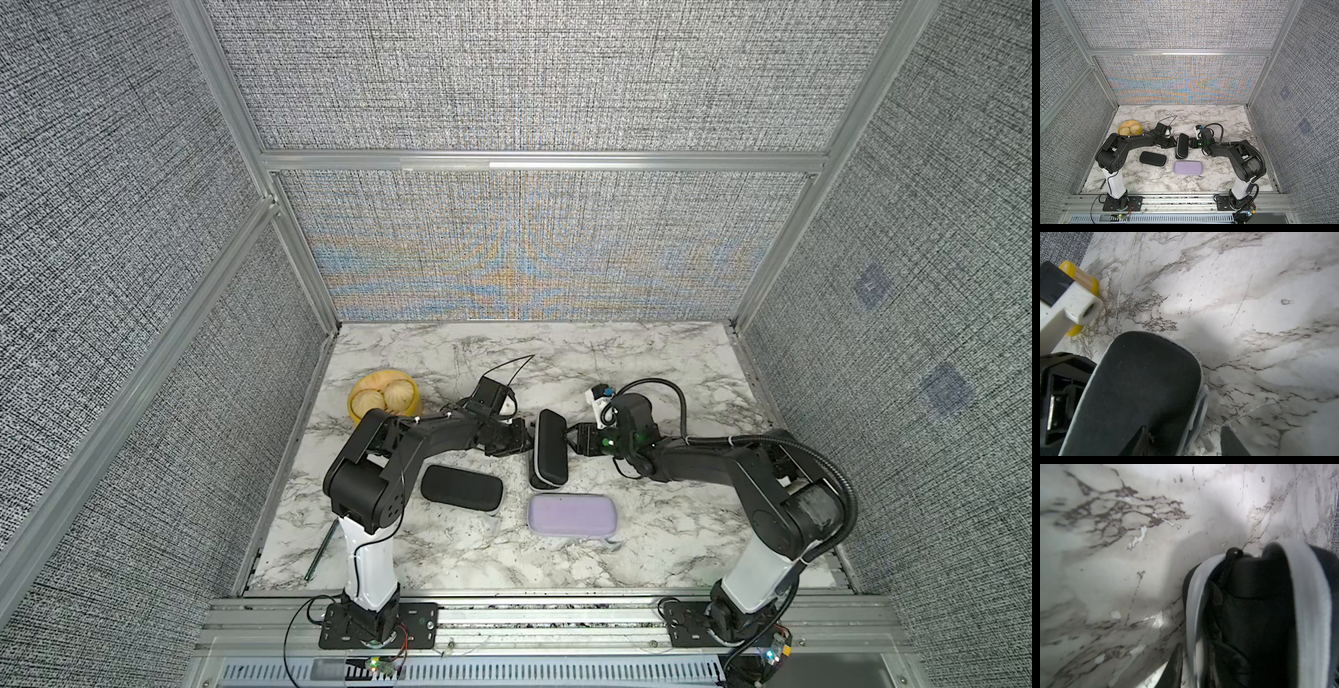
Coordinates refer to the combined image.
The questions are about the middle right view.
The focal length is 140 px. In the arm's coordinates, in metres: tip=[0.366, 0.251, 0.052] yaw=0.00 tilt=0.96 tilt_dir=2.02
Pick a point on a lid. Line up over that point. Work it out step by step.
Lid: at (1141, 385)
Going straight down, the gripper lands at: (1186, 435)
Error right in the image: about -0.019 m
Error up in the image: about 0.029 m
Image right, in the arm's axes = (cos(yaw), sin(yaw)) = (cos(0.00), sin(0.00)) = (1.000, 0.000)
Image up, in the arm's axes = (-sin(yaw), cos(yaw)) = (0.000, 1.000)
Move = error right * image right + error up * image up = -0.019 * (1.000, 0.000) + 0.029 * (0.000, 1.000) = (-0.019, 0.029) m
New position = tip + move = (0.366, 0.251) + (-0.019, 0.029) = (0.347, 0.280) m
Length of the move = sqrt((-0.019)^2 + 0.029^2) = 0.035 m
Lined up to begin with (within 0.02 m)? 0.035 >= 0.02, so no
